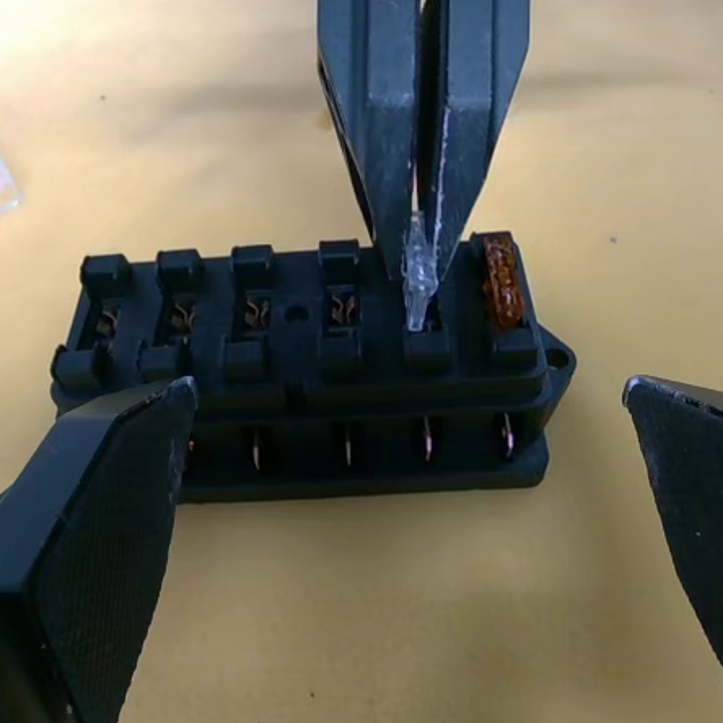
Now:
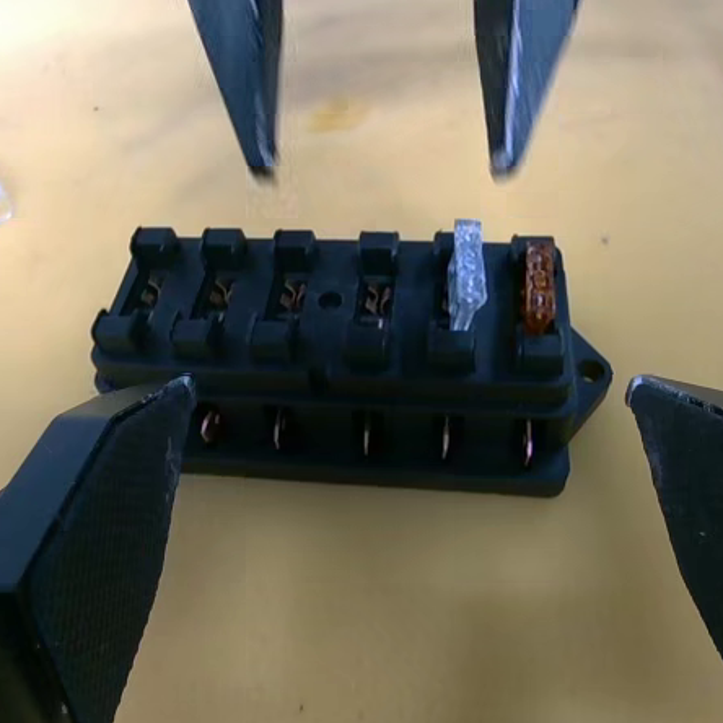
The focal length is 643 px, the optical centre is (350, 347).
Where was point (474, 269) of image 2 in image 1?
moved
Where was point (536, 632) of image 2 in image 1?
[525, 625]
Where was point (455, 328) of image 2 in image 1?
moved
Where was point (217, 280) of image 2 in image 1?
moved
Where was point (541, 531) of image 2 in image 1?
[532, 528]
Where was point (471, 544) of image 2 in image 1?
[464, 539]
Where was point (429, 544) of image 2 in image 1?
[423, 538]
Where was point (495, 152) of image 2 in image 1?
moved
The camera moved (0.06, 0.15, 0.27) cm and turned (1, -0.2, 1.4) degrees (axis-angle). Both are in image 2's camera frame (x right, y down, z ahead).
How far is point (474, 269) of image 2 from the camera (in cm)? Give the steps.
In image 1: it moved, so can't triangulate
Estimated depth ≈ 11.8 cm
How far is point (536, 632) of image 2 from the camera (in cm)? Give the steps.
In image 1: (525, 625)
Lens distortion: small
With the camera's turn undone = (525, 625) rotated by (-1, 0.2, -1.4) degrees = (536, 634)
Parallax in y = 634 − 632 = 2 px, too small to triangulate
Estimated depth ≈ 10.9 cm
